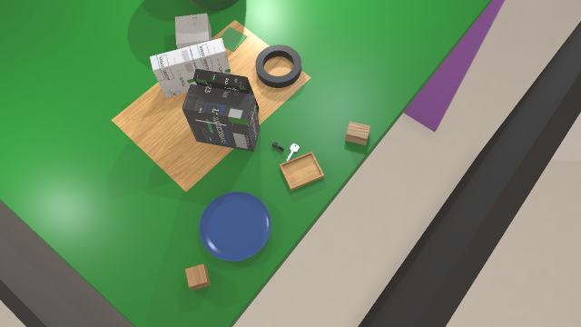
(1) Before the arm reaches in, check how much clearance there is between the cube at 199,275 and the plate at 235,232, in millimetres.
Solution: 27
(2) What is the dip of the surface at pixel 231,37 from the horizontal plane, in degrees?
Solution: 0
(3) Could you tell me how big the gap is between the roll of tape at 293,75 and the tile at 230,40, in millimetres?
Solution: 70
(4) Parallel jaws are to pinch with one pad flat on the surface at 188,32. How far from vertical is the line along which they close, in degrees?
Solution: 0
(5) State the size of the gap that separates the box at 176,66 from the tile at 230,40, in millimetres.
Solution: 48
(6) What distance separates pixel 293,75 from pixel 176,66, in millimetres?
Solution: 273
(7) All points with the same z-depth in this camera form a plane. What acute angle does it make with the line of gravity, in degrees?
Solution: 65
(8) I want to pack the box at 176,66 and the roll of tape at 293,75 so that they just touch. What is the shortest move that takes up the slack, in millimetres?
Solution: 61
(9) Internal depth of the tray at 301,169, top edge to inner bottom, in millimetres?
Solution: 8
